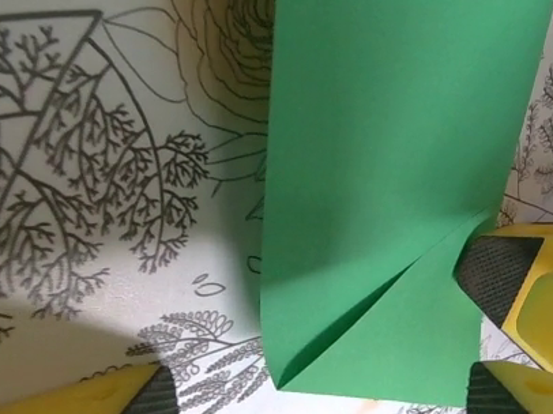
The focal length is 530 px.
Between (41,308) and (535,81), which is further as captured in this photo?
(535,81)

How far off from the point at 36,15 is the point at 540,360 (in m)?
0.113

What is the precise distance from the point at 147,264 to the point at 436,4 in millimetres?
70

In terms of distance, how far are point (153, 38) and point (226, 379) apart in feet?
0.221

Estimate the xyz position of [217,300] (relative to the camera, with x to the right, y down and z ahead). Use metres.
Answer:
(-0.011, 0.017, 0.098)

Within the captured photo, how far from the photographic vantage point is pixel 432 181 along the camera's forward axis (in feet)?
0.391

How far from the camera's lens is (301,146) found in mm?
90

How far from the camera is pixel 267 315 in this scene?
103 mm

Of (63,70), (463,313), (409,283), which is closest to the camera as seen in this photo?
(63,70)

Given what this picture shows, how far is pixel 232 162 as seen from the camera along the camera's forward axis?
0.293 feet

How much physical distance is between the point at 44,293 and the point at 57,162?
19mm

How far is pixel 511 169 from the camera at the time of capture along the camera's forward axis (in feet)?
0.509

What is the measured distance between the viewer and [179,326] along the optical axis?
0.311 feet

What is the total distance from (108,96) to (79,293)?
1.16 inches

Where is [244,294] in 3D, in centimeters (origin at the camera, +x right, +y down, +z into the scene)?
(-0.6, 1.7, 10.2)

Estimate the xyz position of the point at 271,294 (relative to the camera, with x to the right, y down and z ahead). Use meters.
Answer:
(-0.001, 0.017, 0.101)

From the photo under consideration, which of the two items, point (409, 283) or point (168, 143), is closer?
point (168, 143)

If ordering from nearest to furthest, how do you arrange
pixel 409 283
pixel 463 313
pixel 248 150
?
pixel 248 150 → pixel 409 283 → pixel 463 313

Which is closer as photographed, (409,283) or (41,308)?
(41,308)

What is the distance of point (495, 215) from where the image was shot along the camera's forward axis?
0.152 m

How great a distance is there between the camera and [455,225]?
0.136 meters

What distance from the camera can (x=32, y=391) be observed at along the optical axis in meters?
0.082
